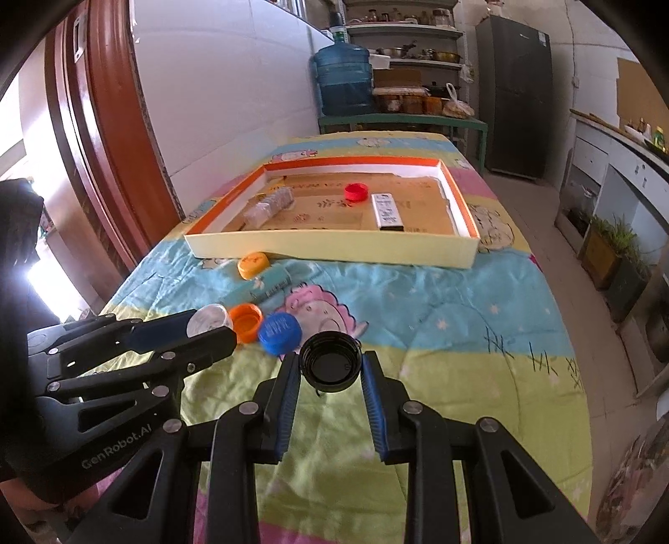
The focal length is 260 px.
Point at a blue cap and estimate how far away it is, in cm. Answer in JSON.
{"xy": [279, 335], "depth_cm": 16.8}
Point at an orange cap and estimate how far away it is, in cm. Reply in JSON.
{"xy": [247, 316], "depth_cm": 19.4}
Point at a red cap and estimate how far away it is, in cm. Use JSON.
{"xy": [354, 191], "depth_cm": 32.3}
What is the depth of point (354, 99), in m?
0.971
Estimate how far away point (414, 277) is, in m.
0.207
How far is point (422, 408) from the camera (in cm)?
7.6
